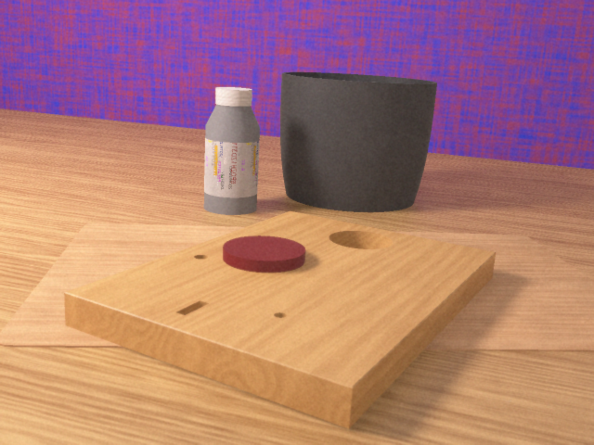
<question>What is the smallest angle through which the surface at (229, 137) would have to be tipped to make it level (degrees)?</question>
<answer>90</answer>
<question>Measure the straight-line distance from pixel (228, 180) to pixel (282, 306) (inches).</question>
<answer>9.6</answer>
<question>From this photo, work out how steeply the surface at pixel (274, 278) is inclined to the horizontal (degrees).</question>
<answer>0</answer>
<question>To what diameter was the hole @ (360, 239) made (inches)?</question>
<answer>1.7</answer>
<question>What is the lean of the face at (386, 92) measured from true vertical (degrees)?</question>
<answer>0</answer>
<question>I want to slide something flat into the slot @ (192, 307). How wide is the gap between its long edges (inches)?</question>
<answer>0.2</answer>
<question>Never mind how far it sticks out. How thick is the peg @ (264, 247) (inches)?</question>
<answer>1.9</answer>
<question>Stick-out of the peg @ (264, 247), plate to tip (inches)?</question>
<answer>0.3</answer>
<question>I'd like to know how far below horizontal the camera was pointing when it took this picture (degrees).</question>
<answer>15</answer>
